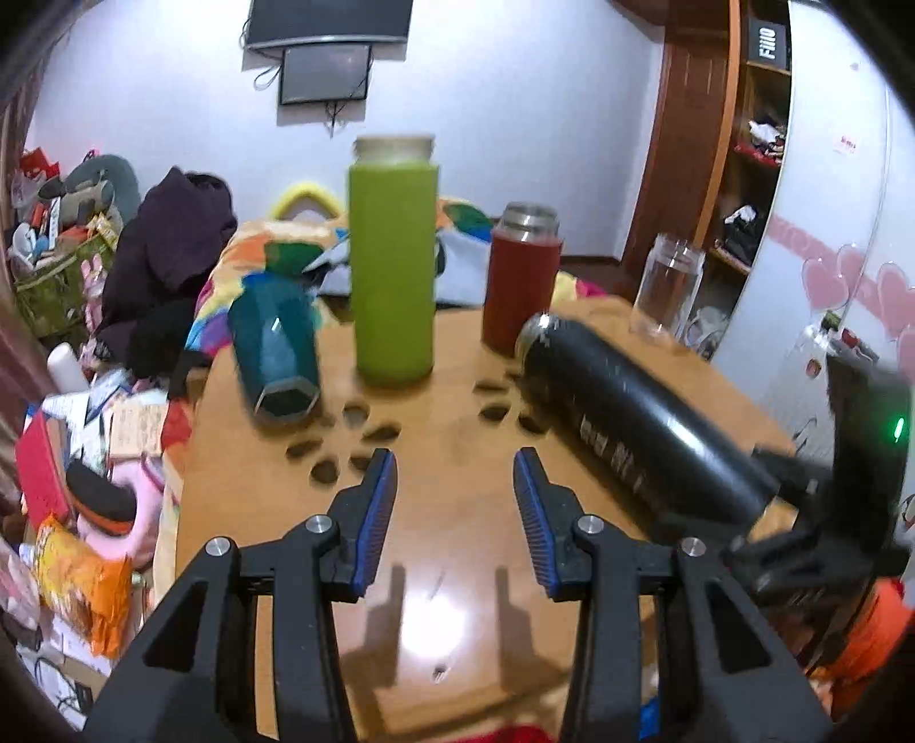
Between the black cup at <647, 423> and the tall green cup at <392, 263>, the one closer to the camera is the black cup.
A grasp on the red cup at <524, 280> requires a jaw opening of about 58 millimetres.
Out of the teal hexagonal cup at <275, 355> and the red cup at <524, 280>, closest to the camera is the teal hexagonal cup.
